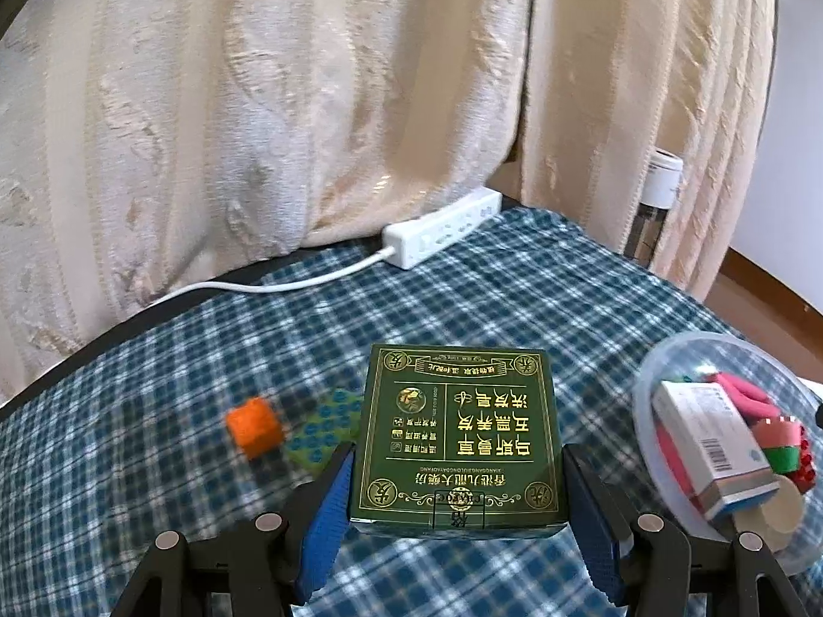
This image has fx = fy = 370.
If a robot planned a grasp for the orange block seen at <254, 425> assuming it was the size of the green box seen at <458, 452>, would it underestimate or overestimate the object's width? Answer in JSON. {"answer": "overestimate"}
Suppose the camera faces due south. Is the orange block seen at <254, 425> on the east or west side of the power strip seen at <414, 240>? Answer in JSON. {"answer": "east"}
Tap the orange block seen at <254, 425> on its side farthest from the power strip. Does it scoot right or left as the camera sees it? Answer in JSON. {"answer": "right"}
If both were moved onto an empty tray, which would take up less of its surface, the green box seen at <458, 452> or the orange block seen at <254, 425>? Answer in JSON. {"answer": "the orange block"}
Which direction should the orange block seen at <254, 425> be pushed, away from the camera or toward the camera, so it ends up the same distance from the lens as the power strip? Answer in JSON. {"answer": "away from the camera"}
